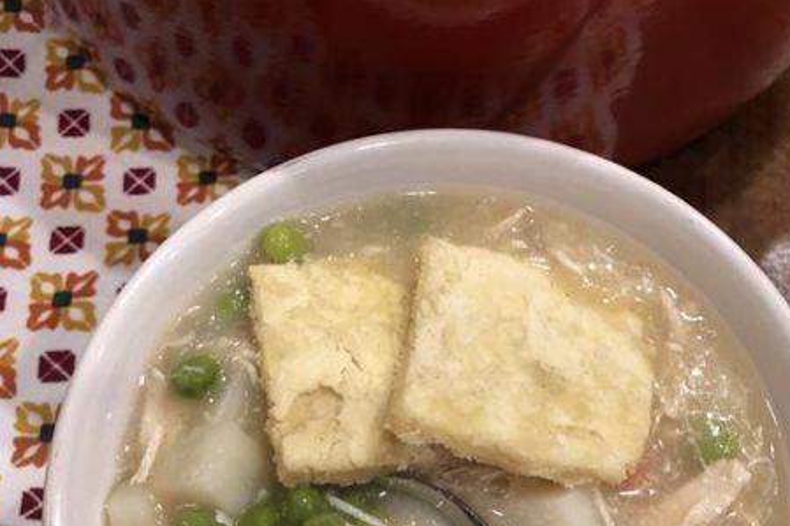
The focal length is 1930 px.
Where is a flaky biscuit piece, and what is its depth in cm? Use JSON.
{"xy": [519, 372], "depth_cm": 31.8}
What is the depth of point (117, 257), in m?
0.394
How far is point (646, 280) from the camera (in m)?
0.342
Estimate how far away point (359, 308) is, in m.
0.327
